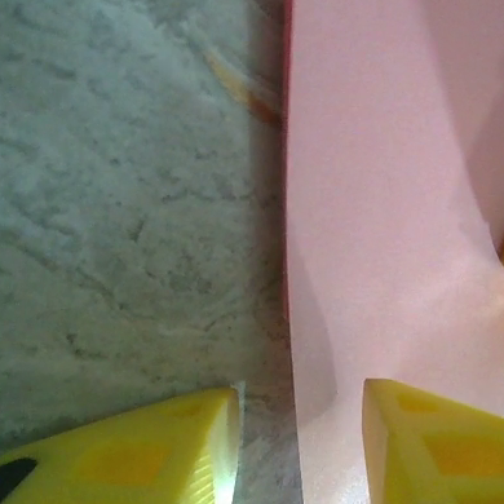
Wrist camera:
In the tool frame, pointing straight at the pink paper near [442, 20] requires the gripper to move up.
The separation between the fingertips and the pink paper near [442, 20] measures 0.08 m.
